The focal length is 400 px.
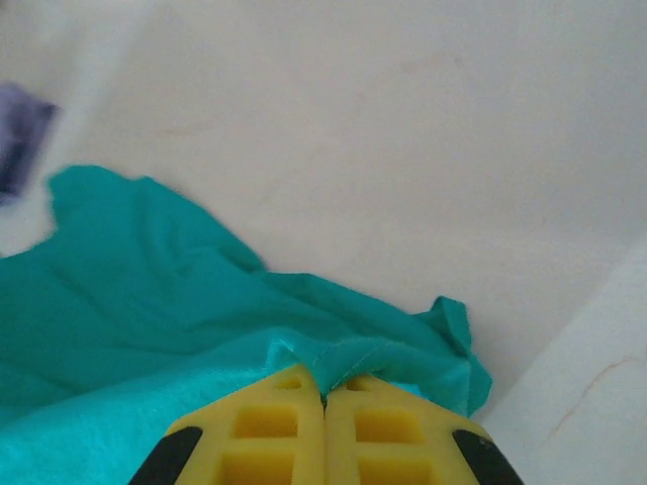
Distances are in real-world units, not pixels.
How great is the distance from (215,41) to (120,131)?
14.5cm

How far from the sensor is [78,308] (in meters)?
0.374

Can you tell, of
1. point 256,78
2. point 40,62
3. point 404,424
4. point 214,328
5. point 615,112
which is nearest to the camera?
point 404,424

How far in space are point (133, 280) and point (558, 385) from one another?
345mm

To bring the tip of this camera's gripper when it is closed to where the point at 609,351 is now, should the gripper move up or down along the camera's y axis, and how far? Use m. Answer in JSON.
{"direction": "down", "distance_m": 0.031}

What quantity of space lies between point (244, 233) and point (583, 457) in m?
0.283

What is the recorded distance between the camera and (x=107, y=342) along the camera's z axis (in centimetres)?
35.2

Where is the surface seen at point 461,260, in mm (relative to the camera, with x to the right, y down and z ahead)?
(98, 12, 276)

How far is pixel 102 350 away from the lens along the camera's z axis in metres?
0.349

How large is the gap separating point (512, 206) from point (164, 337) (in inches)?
11.46

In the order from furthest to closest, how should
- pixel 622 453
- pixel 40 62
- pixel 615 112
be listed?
1. pixel 40 62
2. pixel 615 112
3. pixel 622 453

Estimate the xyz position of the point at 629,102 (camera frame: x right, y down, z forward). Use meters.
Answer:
(0.202, -0.092, 0.258)

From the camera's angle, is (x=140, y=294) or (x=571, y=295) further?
(x=140, y=294)

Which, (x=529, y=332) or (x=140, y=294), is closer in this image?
(x=529, y=332)

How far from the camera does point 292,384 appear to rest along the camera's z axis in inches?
3.17

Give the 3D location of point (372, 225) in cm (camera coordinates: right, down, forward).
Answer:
(3.9, -1.3, 30.6)

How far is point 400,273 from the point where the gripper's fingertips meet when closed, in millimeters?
205

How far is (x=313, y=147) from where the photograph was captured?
0.341 m

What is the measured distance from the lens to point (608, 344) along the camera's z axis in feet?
0.772

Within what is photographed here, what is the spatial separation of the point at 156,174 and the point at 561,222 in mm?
361

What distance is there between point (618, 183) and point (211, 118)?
0.340 m

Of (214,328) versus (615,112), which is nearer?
(615,112)

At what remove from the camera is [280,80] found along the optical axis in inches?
14.54

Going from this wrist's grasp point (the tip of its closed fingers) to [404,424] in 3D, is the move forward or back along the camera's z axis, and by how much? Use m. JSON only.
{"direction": "back", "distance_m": 0.024}

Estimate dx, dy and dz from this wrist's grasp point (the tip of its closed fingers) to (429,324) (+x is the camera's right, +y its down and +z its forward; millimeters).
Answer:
(71, 22, 173)

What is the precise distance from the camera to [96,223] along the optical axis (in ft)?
1.305

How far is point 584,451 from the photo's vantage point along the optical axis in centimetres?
22.9
